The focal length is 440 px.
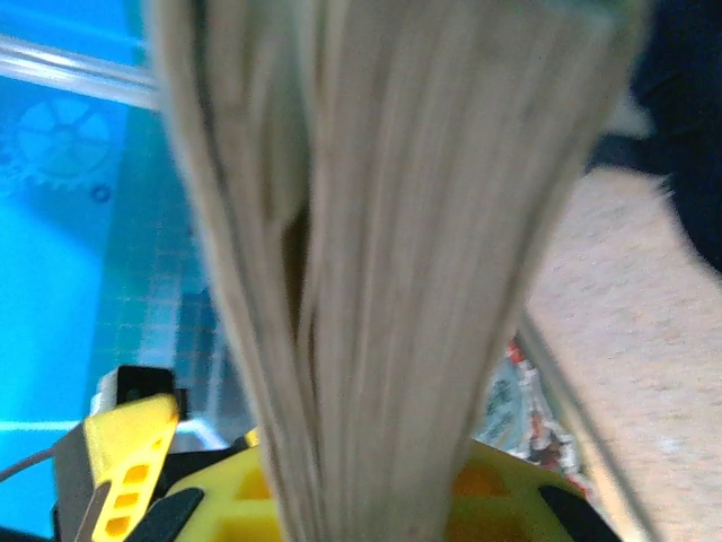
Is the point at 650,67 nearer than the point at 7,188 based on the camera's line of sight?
Yes

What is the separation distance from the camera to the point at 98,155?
0.644 metres

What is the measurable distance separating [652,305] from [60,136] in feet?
2.449

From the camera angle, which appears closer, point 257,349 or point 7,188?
point 257,349

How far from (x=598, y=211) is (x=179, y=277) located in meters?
0.562

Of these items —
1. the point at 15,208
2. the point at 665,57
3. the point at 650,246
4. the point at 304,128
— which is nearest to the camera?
the point at 304,128

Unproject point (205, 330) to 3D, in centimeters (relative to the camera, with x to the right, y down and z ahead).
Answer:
(-23.5, 8.2, 66.2)

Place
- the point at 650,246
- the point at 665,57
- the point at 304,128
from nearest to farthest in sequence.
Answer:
1. the point at 304,128
2. the point at 665,57
3. the point at 650,246

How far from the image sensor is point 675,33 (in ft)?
0.773

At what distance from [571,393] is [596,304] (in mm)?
69

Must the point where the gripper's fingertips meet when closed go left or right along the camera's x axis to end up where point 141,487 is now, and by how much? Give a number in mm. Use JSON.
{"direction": "left", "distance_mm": 96}

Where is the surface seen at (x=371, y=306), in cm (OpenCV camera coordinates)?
(0.1, 0.4, 5.5)

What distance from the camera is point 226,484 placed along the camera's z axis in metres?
0.064

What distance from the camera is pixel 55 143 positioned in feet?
2.055

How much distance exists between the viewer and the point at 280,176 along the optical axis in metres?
0.054

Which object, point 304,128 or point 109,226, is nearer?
point 304,128

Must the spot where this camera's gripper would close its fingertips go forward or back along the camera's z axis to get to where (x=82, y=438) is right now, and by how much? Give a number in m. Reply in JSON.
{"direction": "forward", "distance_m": 0.095}

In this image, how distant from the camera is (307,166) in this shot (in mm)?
54

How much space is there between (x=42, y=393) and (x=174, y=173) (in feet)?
1.165

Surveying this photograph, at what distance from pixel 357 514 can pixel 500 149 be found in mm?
53

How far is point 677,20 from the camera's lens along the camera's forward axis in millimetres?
234

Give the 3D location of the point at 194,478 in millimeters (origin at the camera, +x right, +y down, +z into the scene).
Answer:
(-25, 30, 65)

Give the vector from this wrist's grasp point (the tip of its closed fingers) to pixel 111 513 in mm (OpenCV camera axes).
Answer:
(-105, 63, 87)

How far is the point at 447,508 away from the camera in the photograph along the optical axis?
5.8 cm

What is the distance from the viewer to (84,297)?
61.1 cm

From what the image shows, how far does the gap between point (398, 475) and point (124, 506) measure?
17.9cm

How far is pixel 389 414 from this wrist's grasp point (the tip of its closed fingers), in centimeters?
3.9
